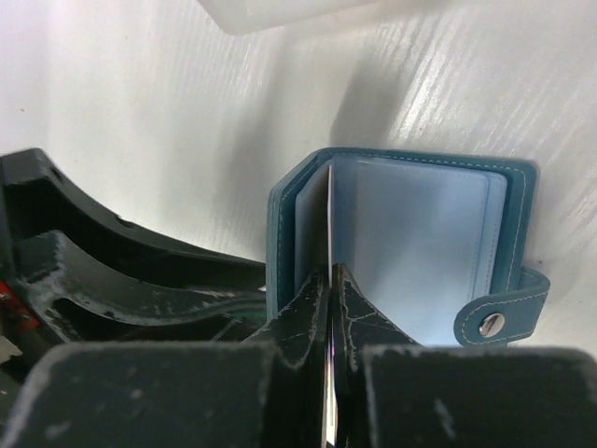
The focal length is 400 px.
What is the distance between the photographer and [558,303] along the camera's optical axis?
5.85 inches

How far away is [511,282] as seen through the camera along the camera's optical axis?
0.147 metres

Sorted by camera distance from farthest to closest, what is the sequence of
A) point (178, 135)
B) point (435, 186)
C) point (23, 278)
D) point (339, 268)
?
point (178, 135), point (435, 186), point (339, 268), point (23, 278)

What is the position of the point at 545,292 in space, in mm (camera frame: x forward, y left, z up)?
(144, -94, -26)

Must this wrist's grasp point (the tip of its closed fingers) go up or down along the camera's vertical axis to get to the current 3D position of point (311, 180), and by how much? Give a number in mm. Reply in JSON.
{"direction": "up", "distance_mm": 33}

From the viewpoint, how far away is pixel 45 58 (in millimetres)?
266

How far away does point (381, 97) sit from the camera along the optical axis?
0.531ft

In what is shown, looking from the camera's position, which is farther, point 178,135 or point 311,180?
point 178,135

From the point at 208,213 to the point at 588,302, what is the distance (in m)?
0.188

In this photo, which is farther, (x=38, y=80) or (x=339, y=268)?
(x=38, y=80)

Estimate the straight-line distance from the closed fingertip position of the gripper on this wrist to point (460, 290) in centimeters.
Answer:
5.7

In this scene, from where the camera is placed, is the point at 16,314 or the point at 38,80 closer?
the point at 16,314

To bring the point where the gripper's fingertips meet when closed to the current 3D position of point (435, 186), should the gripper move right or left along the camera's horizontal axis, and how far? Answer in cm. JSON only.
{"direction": "right", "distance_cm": 4.2}

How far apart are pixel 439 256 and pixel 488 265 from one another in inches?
0.75

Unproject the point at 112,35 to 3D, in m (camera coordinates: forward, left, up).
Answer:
(0.230, 0.101, 0.104)

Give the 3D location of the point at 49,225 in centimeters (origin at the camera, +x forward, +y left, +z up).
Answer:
(13.9, 8.1, 0.0)

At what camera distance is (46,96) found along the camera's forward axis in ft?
0.910

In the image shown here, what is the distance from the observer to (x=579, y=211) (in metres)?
0.136

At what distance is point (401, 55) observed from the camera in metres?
0.153

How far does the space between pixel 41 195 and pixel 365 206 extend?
0.115 metres

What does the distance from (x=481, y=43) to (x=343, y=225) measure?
3.44 inches

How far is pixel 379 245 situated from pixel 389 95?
6.3 cm

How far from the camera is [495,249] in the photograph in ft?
0.486

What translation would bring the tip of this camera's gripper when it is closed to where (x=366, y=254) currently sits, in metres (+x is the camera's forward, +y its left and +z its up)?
(0.028, -0.018, 0.004)

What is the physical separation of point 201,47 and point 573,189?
0.175 meters

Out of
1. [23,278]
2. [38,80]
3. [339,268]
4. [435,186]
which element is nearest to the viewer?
[23,278]

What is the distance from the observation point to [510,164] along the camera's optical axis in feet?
0.467
